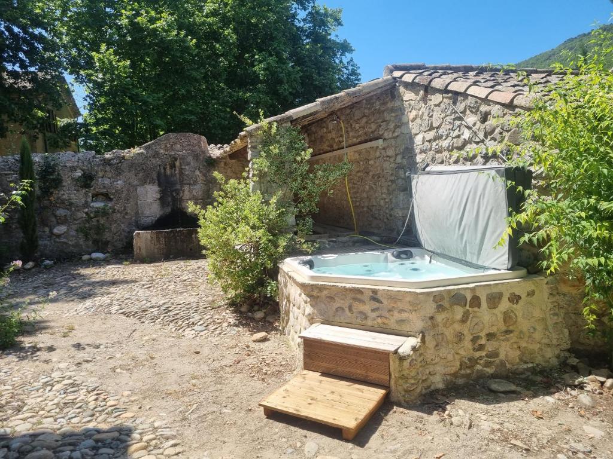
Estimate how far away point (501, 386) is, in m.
3.471
